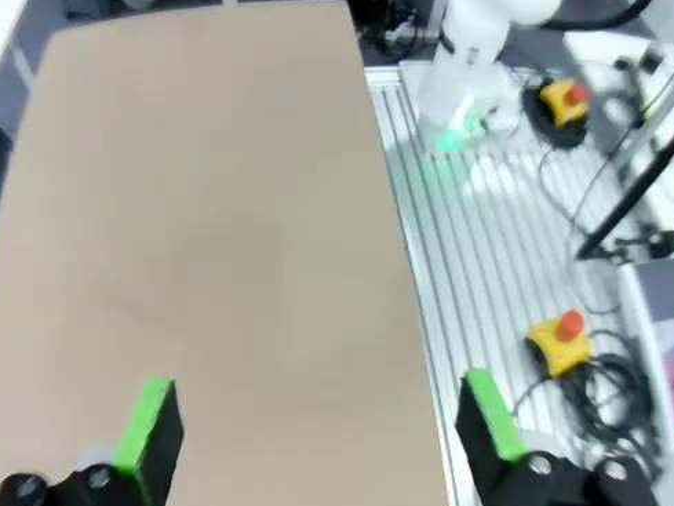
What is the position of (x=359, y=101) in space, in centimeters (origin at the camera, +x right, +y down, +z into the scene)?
(3.6, -24.2, 77.5)

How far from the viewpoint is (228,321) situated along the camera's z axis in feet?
1.959

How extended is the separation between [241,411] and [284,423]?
0.168 ft

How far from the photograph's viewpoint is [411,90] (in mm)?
967

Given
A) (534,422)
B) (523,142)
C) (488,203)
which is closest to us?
(534,422)

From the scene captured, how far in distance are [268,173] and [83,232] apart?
0.277m

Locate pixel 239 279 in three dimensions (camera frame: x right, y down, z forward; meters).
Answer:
(-0.124, 0.033, 0.624)

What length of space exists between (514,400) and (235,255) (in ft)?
1.549

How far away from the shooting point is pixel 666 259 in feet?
2.571

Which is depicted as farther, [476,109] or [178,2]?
[178,2]

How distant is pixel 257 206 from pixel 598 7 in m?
2.927

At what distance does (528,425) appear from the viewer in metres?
0.699

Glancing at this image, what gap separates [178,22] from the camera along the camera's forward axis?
33.30 inches

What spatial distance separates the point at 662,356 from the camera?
69.9 cm

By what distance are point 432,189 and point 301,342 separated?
419mm

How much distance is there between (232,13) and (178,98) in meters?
0.240

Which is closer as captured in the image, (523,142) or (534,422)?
(534,422)

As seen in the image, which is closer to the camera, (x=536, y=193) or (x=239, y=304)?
(x=239, y=304)

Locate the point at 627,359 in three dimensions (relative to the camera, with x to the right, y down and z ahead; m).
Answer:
(0.504, 0.183, 0.752)

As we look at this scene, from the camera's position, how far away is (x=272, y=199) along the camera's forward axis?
0.681m

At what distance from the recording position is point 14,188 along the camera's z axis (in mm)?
662

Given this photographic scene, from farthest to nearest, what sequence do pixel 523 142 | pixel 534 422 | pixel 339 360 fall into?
pixel 523 142 > pixel 534 422 > pixel 339 360

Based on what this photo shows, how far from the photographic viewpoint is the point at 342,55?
82.2 centimetres
